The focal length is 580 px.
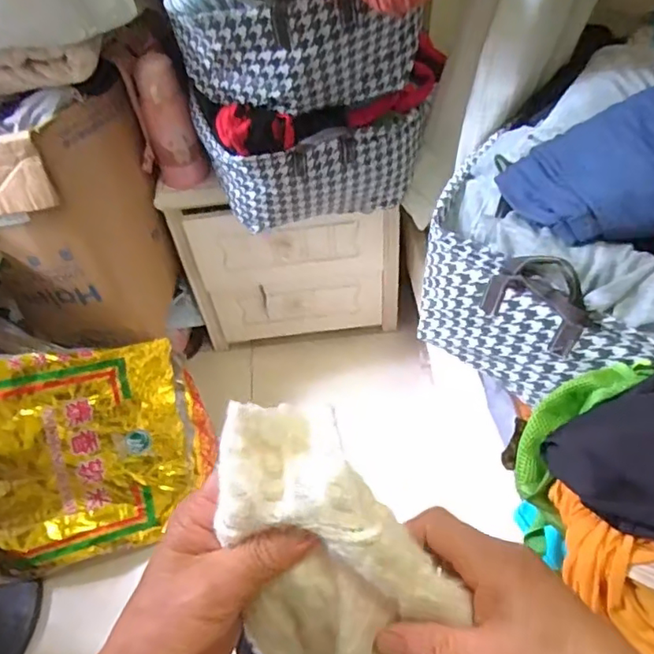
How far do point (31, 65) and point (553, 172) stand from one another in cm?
73.9

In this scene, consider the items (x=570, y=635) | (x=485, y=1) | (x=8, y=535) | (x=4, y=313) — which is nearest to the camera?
(x=570, y=635)

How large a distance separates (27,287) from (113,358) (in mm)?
198

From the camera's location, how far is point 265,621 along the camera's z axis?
32.3 centimetres

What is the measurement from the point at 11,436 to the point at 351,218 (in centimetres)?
70.5

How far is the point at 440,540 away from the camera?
0.323 metres

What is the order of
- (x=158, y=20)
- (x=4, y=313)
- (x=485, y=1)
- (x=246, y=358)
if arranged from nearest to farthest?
(x=485, y=1), (x=158, y=20), (x=4, y=313), (x=246, y=358)

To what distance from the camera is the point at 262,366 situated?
1.370 metres

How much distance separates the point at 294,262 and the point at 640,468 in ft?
2.562

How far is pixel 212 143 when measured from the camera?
0.877 m

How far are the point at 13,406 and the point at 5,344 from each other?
33.0cm

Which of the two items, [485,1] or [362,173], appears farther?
[362,173]

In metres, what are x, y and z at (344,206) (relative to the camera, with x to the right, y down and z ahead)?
(0.030, -0.205, 0.978)

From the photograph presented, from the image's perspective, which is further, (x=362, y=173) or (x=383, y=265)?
(x=383, y=265)

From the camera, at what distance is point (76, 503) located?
106.3 cm

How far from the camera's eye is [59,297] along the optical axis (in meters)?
1.016

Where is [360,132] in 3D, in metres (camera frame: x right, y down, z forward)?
(0.050, -0.288, 0.855)

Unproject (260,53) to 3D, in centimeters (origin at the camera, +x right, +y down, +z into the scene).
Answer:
(-8.4, -34.7, 73.1)

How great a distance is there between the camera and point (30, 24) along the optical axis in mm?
751

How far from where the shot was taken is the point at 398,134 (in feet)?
2.950

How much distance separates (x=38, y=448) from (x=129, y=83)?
641 millimetres

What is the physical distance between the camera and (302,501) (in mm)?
269

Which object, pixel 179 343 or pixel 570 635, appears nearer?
pixel 570 635
